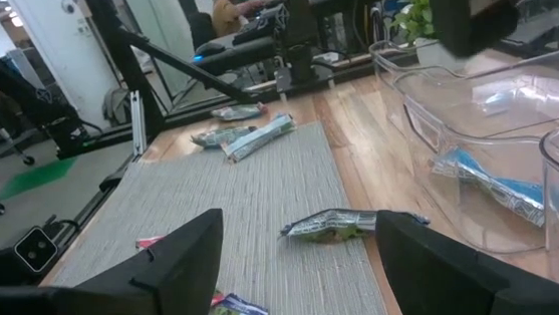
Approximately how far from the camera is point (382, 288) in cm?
25.2

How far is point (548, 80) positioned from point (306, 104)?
368 millimetres

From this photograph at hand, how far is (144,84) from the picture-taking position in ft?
2.340

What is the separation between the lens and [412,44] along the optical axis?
1.848 feet

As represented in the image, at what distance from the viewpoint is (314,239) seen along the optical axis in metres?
0.316

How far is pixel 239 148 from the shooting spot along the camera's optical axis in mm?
517

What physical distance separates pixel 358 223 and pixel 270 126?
0.285m

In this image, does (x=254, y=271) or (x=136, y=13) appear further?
(x=136, y=13)

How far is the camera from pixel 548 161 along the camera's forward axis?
0.612ft

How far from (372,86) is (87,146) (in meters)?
0.686

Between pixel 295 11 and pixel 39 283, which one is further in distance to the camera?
pixel 295 11

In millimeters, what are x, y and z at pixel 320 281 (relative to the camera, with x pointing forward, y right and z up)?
(273, 34, -104)

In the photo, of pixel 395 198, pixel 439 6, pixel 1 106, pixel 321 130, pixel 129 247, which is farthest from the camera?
pixel 1 106

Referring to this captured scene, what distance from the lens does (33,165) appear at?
3.585 meters

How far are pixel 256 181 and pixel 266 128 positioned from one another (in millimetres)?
123

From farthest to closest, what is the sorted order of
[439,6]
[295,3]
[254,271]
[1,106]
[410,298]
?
[1,106], [295,3], [254,271], [439,6], [410,298]

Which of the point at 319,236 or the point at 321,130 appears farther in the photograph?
the point at 321,130

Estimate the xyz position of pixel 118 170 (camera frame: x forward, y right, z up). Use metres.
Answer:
(0.618, -0.310, -0.024)

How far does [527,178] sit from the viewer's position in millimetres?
301

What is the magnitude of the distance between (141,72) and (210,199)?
0.413 metres

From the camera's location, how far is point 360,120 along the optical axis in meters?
0.525

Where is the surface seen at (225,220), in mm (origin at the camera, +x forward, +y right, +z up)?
(385, -65, -75)

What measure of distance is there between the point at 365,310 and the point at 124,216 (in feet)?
1.182
